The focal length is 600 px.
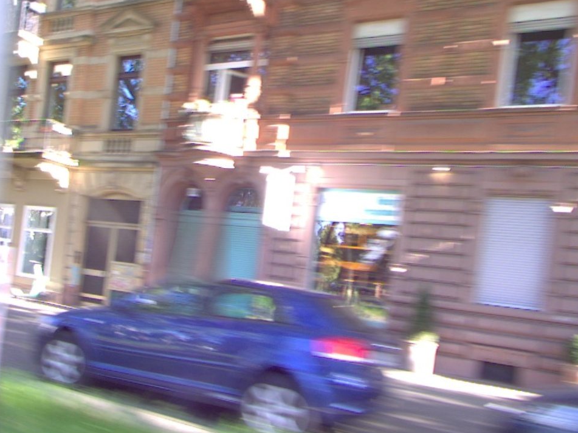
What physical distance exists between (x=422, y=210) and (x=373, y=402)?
8361mm

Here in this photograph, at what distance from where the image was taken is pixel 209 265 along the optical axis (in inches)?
604

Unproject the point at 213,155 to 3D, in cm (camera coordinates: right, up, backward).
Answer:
(-189, 141, -1486)

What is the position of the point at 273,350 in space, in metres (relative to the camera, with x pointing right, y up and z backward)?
(-0.13, -1.14, -5.19)

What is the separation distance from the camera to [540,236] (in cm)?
1230

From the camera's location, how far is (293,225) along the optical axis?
47.3 feet

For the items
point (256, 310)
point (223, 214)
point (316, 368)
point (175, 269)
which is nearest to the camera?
point (316, 368)

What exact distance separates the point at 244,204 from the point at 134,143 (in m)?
3.88

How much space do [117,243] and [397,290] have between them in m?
8.47

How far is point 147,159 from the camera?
1672 cm

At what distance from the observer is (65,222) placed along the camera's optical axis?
1772 cm

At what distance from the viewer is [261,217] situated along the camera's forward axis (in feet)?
49.4

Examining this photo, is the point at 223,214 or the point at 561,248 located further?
the point at 223,214

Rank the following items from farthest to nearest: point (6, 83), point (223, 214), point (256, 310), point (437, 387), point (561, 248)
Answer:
point (223, 214) > point (561, 248) > point (437, 387) > point (256, 310) > point (6, 83)

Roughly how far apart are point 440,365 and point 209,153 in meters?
7.15

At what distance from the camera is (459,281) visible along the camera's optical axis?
12.6 m

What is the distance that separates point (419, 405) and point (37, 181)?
14443 millimetres

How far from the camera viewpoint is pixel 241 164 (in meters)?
15.0

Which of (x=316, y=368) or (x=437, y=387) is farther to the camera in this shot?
(x=437, y=387)

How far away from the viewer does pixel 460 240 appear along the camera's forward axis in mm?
12711

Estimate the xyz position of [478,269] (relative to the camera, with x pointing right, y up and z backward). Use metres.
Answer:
(3.80, -1.05, -12.50)

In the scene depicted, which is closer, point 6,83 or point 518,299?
point 6,83

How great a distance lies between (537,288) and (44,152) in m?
14.3
